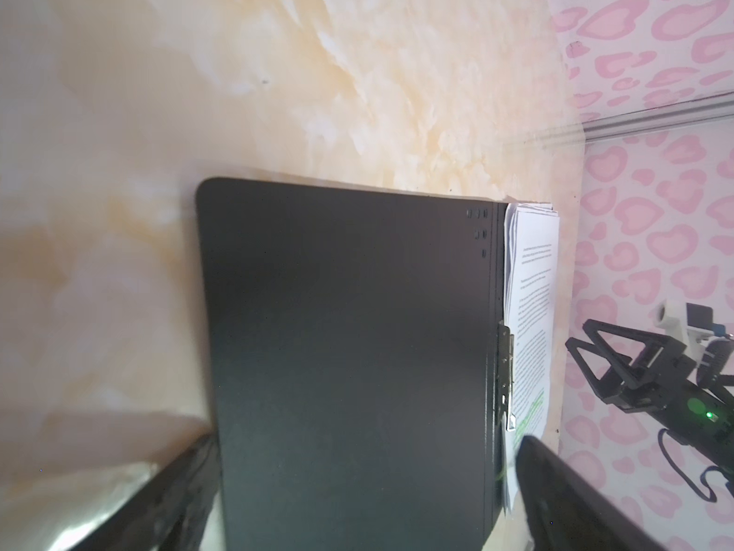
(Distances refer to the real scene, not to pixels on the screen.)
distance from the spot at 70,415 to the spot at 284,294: 6 cm.
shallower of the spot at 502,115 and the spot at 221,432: The spot at 221,432.
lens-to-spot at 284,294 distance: 11 cm.
